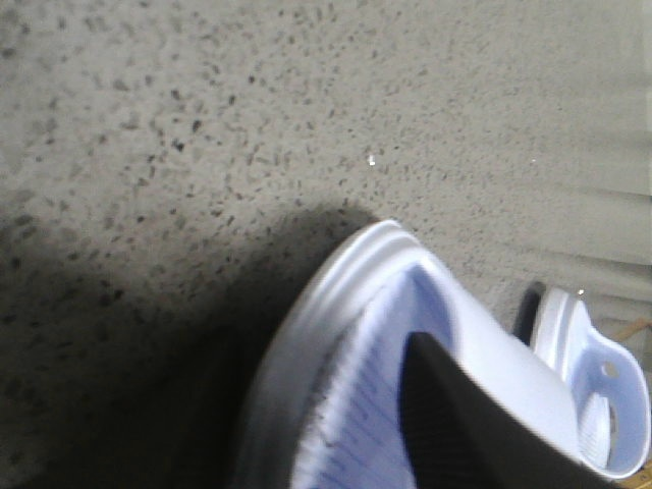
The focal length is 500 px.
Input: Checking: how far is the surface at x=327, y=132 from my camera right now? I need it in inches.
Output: 5.7 in
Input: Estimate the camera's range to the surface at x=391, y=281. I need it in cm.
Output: 13.1 cm
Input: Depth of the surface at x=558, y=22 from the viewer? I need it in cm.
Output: 29.8 cm
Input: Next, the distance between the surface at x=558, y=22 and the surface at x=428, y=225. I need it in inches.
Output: 7.1 in
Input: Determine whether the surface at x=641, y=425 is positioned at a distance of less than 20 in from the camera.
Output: Yes
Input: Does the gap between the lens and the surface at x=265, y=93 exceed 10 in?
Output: No
